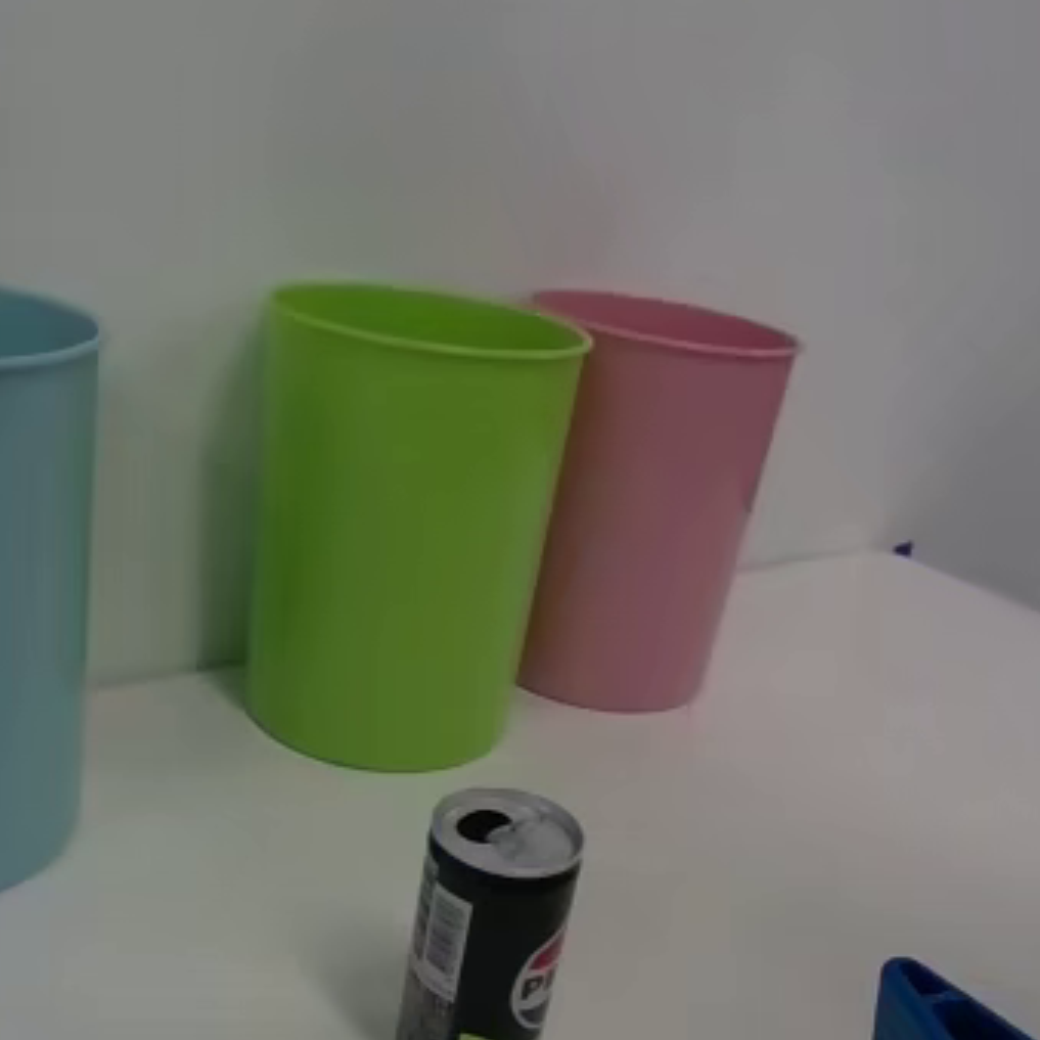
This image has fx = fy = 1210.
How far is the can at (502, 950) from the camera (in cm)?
41.2
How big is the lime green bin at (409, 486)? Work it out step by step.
True size ≈ 26.2 cm
Edges: (356, 766), (434, 297)
Apparent size = √((434 − 356)² + (766 − 297)²) = 475 px
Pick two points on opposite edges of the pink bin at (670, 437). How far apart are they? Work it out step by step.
True size ≈ 25.8 cm
Edges: (650, 708), (666, 303)
Apparent size = √((666 − 650)² + (708 − 303)²) = 405 px
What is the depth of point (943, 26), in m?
0.838
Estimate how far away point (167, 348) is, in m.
0.612
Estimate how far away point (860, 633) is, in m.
0.905
